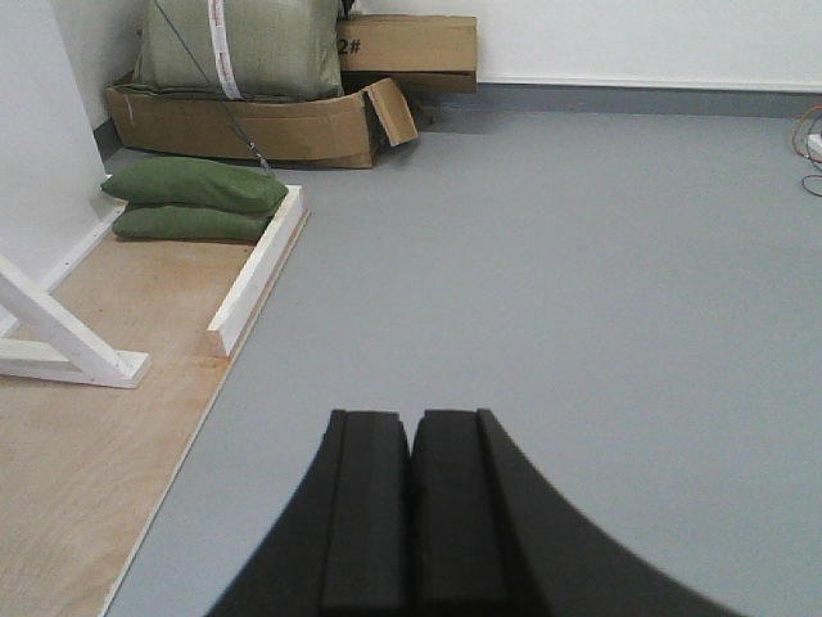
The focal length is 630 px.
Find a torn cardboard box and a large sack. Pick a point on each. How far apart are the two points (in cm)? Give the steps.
Torn cardboard box: pixel (341, 131), depth ~ 207.2 cm
Large sack: pixel (280, 39), depth ~ 193.9 cm
Difference across the image ~ 29.9 cm
Depth difference = 207.2 - 193.9 = 13.3 cm
Total distance = sqrt(difference across the image**2 + depth difference**2) = sqrt(29.9**2 + 13.3**2) = 32.7 cm
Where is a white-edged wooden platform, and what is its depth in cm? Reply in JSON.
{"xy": [93, 455], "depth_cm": 121.0}
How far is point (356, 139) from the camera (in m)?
2.104
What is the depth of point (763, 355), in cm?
141.2
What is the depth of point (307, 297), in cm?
160.6
